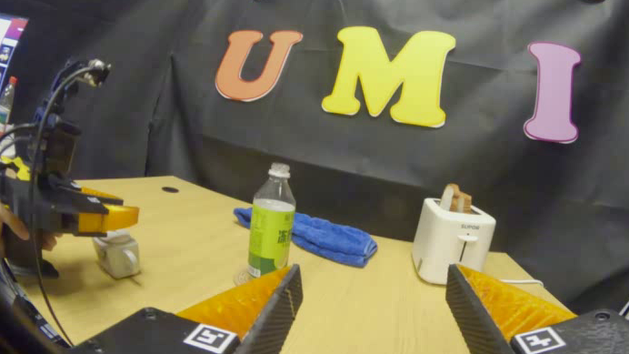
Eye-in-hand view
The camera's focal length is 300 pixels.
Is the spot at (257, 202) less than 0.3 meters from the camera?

no

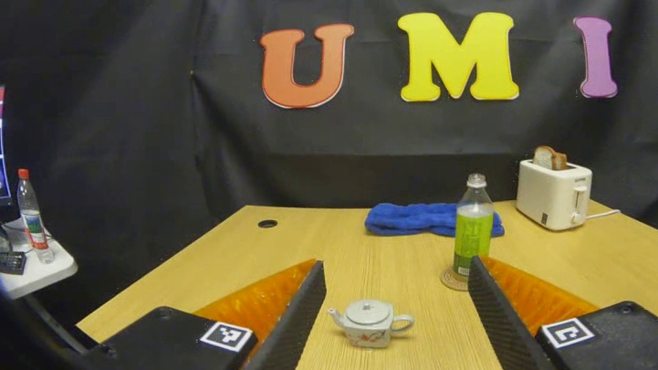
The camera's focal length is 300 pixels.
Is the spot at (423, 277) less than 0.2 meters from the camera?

no

